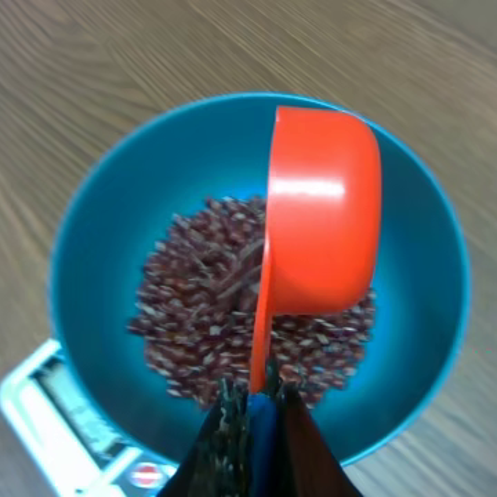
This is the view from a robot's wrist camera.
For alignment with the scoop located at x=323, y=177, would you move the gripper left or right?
right
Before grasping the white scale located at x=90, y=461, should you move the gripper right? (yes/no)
no
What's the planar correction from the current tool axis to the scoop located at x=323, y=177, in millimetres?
13 millimetres right and 40 millimetres up
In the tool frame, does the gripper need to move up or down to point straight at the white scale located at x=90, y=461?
down
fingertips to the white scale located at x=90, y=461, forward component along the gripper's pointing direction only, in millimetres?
about 86 millimetres
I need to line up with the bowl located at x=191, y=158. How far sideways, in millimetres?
43 millimetres left
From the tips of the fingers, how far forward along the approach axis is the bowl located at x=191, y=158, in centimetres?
about 15.8 centimetres
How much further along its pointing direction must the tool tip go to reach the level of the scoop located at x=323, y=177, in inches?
about 1.5 inches
